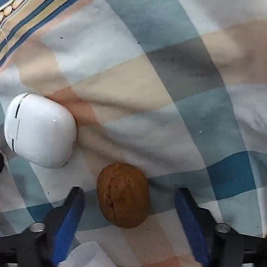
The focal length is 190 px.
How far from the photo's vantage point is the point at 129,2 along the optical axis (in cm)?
7.2

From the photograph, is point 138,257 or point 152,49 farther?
point 138,257

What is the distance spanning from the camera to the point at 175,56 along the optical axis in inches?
3.23

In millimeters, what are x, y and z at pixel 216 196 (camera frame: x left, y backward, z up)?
(-54, -108, -40)

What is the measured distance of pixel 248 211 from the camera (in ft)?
0.35

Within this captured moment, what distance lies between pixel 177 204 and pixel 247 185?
49 mm

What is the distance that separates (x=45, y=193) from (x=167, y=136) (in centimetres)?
10.2

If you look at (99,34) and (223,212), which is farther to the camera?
(223,212)

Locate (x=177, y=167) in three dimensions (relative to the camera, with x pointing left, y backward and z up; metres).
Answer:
(-0.026, -0.108, -0.020)

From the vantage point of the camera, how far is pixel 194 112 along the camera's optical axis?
0.10m

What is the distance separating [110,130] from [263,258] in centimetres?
10.4

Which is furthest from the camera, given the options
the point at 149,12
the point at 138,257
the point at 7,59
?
the point at 138,257

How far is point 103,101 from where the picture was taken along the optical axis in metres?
0.10

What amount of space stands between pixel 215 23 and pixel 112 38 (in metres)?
0.05

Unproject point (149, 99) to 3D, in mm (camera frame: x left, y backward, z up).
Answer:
(-8, -96, 18)

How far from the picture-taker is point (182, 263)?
121mm

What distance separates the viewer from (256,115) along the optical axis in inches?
3.20

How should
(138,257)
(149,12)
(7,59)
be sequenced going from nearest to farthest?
1. (149,12)
2. (7,59)
3. (138,257)

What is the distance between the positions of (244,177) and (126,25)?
0.11m

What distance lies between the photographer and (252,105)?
80 millimetres

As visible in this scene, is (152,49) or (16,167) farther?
(16,167)

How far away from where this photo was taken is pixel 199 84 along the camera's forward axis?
87 mm

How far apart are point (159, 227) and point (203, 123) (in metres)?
0.08
